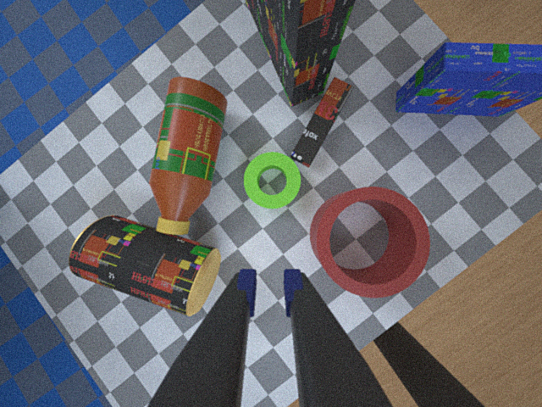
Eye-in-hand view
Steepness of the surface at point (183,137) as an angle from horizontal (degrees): 14
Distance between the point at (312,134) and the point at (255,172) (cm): 7
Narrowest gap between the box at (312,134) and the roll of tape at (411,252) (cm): 4
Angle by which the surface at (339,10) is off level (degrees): 90
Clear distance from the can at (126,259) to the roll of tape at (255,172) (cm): 6
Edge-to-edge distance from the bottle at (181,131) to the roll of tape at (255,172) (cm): 3
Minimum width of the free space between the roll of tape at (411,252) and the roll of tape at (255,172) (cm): 3
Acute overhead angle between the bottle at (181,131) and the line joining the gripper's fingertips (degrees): 79
